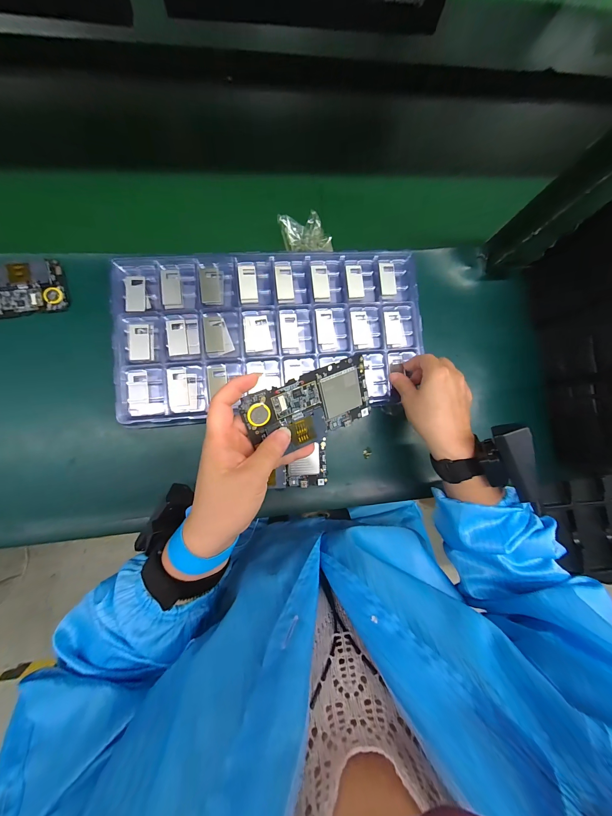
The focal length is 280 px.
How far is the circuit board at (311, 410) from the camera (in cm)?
26.3
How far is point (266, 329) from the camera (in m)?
0.353
